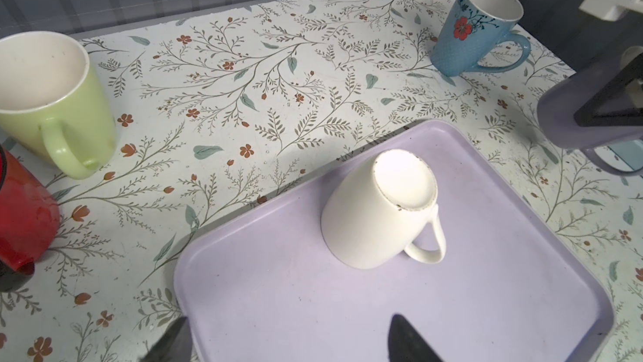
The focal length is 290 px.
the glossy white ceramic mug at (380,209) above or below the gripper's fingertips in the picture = Above.
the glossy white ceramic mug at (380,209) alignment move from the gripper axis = 7.0 centimetres to the right / 3.7 centimetres down.
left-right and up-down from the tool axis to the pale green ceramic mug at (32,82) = 22.8 centimetres to the left / 3.2 centimetres up.
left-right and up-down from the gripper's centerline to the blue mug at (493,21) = 26.4 centimetres to the right / 7.3 centimetres up.
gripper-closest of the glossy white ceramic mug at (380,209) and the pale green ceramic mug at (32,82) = The glossy white ceramic mug.
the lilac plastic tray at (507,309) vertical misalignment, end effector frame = 16.5 centimetres down.
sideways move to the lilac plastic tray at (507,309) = 22.2 centimetres to the right.
